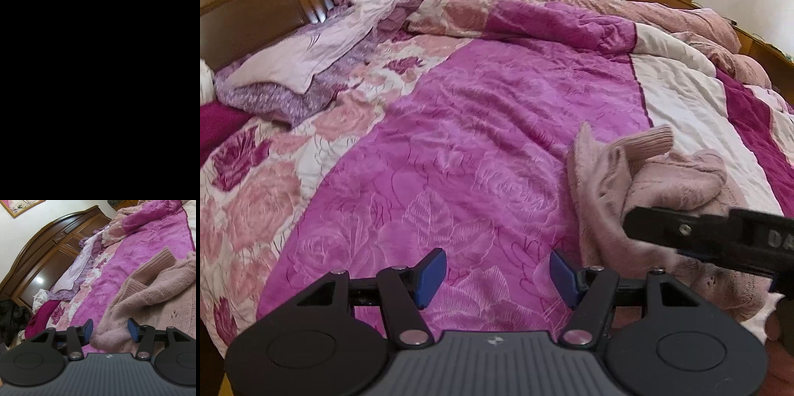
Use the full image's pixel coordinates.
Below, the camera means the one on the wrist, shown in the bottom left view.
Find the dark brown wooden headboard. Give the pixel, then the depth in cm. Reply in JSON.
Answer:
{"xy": [46, 259], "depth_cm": 108.7}

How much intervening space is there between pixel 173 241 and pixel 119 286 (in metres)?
0.236

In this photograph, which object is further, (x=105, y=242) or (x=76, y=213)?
(x=76, y=213)

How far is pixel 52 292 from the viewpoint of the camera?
2.588 ft

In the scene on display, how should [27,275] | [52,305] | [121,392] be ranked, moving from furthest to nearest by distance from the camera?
[27,275] → [52,305] → [121,392]

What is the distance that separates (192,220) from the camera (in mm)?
242

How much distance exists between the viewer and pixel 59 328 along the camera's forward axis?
1.581 ft

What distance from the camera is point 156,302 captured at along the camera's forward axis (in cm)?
12.7

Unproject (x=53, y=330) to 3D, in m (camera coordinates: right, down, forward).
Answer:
(-0.037, 0.027, 0.086)

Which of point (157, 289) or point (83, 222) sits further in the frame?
point (83, 222)

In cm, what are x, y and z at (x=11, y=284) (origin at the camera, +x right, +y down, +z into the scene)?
(-85.8, -11.9, 89.5)

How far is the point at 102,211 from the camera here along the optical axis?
1.721 metres

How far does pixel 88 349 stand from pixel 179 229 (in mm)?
499

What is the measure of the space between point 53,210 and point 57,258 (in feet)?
2.807

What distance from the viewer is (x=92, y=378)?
0.139ft

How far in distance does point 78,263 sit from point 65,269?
41.9cm

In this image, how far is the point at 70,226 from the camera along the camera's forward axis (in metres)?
1.320

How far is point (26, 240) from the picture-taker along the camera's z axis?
1.028 meters
